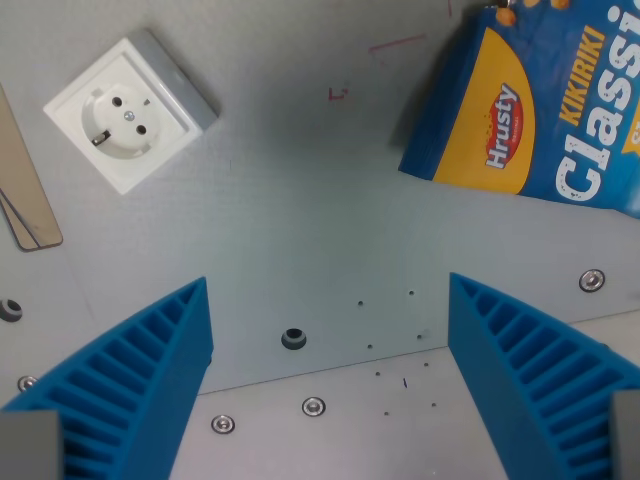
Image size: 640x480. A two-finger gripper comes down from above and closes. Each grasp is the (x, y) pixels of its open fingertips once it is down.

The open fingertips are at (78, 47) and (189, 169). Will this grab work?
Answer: Yes

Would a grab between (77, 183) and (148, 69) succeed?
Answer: No

